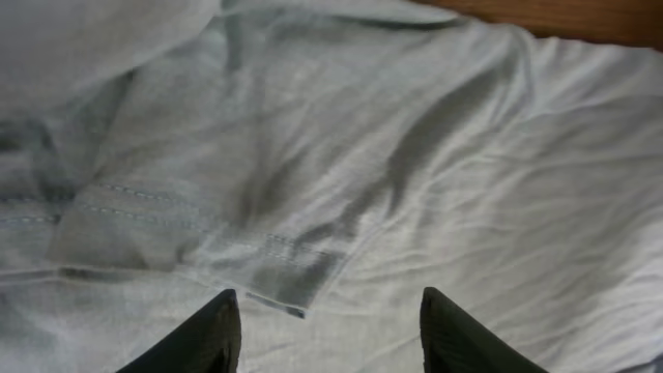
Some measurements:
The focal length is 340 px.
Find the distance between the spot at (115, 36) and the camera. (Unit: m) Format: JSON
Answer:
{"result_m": 0.093}
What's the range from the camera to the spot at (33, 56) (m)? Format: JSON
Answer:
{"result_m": 0.087}
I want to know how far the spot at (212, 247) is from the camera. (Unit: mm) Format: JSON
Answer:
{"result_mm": 114}
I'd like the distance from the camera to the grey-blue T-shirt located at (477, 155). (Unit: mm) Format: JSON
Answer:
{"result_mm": 147}
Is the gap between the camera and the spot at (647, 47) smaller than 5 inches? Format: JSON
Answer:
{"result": false}
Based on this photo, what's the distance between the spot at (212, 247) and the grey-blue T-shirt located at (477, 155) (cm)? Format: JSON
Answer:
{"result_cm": 11.4}
